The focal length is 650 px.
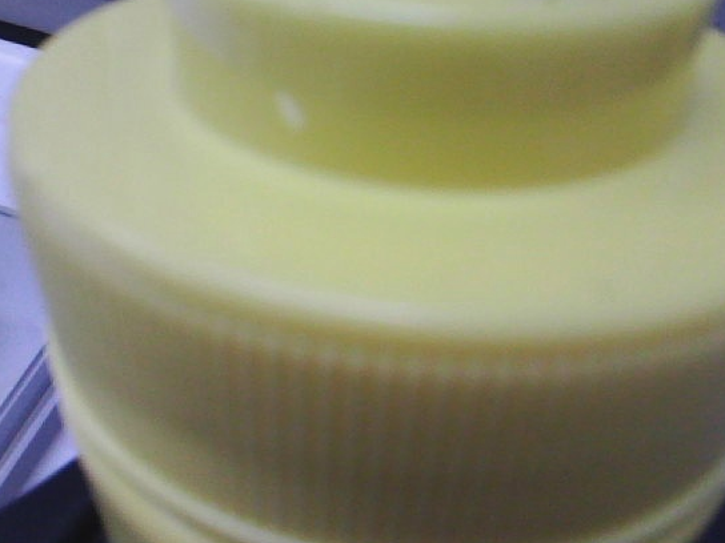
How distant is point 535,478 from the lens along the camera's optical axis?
0.262 ft

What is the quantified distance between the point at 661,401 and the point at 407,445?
0.280 ft

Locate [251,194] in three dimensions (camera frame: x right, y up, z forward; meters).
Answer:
(-0.019, 0.013, 0.110)

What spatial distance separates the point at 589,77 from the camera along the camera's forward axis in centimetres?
22.1

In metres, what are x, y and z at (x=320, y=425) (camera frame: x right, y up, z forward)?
(-0.005, -0.017, 0.073)

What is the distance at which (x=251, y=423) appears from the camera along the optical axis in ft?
0.31

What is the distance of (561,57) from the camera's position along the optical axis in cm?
22.3

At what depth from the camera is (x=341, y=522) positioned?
7.4 cm

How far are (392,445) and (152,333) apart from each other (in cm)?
3.3

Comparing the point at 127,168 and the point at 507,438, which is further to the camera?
the point at 127,168

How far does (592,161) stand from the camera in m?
0.19

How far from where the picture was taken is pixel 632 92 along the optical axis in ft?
0.71

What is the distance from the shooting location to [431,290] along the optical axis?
8.7cm

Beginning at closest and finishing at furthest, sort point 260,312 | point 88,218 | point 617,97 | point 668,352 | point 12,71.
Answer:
1. point 260,312
2. point 88,218
3. point 668,352
4. point 617,97
5. point 12,71

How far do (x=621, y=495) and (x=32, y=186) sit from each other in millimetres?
119

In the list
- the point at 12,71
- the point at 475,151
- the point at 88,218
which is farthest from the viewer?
the point at 12,71

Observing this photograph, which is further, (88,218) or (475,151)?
(475,151)

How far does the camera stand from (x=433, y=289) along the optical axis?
0.09 meters

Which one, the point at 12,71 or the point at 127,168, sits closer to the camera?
the point at 127,168

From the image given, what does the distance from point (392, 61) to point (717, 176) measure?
0.327ft

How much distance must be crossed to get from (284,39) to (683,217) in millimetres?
136

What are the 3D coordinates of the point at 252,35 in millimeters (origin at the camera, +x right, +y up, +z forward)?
(-38, 83, 226)

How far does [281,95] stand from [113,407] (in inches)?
5.75
